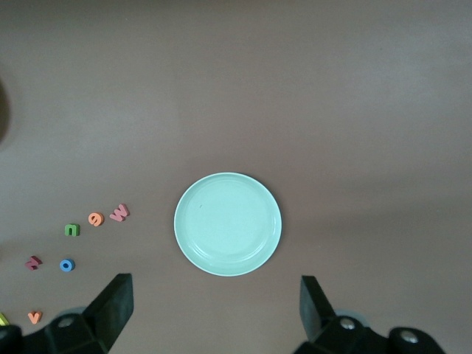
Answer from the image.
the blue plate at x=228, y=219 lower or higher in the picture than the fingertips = higher
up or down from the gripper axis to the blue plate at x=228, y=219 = down
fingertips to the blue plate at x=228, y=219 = 382 millimeters
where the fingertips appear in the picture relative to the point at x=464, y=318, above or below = above
